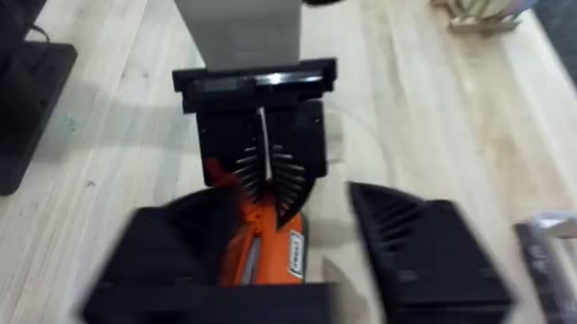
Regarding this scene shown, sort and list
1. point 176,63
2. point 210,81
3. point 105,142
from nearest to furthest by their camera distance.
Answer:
point 210,81 < point 105,142 < point 176,63

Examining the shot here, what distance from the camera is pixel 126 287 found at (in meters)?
0.11

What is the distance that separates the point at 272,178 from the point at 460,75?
14.75 inches

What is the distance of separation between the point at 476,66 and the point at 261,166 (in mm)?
417

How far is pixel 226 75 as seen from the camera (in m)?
0.20

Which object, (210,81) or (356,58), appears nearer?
(210,81)

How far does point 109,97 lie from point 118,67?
0.05 m

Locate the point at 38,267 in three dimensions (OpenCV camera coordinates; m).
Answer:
(-0.227, 0.099, 0.294)

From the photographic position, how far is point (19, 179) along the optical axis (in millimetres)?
328

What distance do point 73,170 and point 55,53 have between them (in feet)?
0.54

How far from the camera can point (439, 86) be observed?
46.1 cm

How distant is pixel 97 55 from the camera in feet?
1.38

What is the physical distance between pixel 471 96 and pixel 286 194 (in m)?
0.35

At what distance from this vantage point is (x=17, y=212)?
31.5cm

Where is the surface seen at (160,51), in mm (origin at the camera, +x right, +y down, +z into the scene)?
(-174, -140, 436)

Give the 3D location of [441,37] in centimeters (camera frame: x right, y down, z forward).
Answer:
(23.3, -18.8, 51.6)

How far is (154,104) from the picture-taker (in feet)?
1.29

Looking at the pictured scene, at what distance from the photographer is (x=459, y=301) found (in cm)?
10.0

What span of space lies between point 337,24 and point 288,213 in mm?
362

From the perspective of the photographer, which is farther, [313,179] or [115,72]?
[115,72]

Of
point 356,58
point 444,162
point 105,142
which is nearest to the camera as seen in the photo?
point 105,142

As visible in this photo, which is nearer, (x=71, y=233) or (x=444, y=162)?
(x=71, y=233)

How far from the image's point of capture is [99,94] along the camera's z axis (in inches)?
15.42
